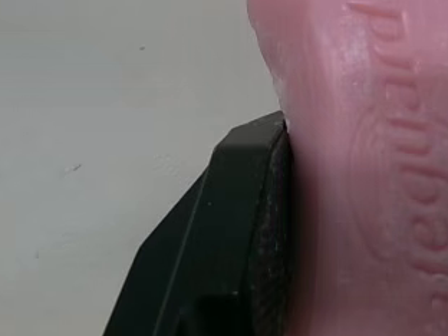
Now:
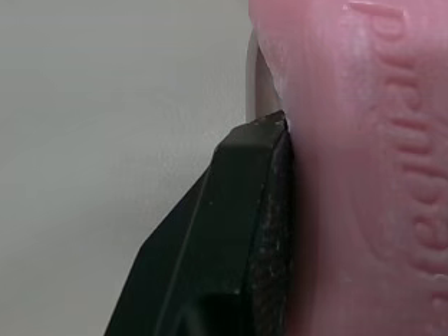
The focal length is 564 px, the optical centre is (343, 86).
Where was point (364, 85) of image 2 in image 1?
moved
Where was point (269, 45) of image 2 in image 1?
moved
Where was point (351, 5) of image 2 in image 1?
moved
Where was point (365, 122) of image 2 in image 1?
moved
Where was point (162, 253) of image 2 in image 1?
on the gripper
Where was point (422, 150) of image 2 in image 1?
moved
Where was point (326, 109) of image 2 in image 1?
moved
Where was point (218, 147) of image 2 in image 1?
on the gripper
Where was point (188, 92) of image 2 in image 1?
out of view
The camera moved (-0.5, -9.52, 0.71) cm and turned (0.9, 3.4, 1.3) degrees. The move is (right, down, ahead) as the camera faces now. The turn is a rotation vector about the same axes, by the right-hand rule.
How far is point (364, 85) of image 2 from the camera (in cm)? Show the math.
Same point in image 1: it moved, so can't triangulate
Estimated depth ≈ 7.9 cm
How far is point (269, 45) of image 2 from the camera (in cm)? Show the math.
Same point in image 1: it moved, so can't triangulate
Estimated depth ≈ 8.9 cm
